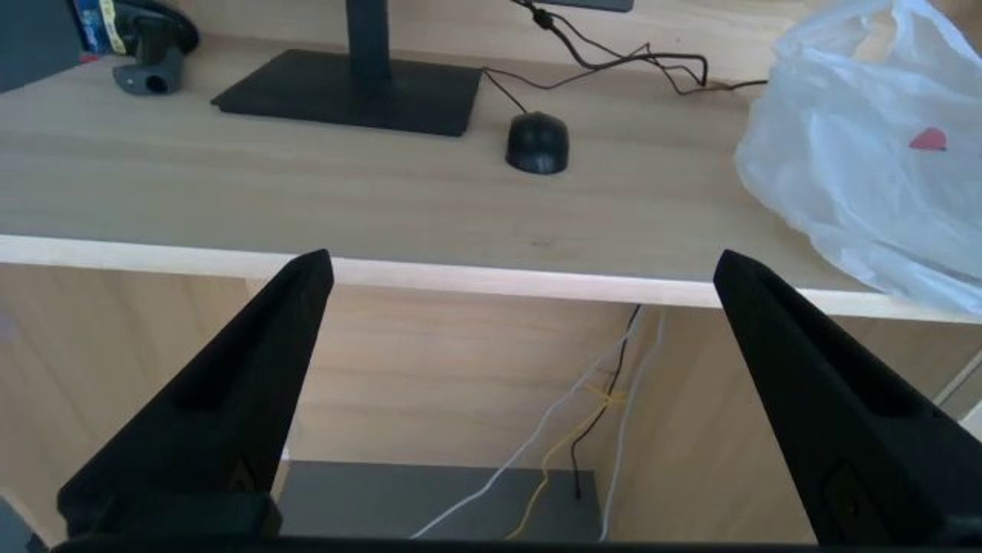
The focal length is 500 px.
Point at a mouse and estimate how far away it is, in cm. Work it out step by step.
Position in the image: (536, 143)
Opposite edges: (507, 143), (568, 143)
Apparent size = 568 − 507 = 61 px
Actual size ≈ 4.9 cm
Distance = focal length × actual size ÷ apparent size = 500 × 4.9 ÷ 61 = 40.2 cm
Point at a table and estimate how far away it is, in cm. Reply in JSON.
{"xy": [461, 261], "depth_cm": 27.0}
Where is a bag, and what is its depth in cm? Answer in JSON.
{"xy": [875, 155], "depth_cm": 28.7}
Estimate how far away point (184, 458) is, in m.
0.07
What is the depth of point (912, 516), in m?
0.07
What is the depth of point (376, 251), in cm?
27.1
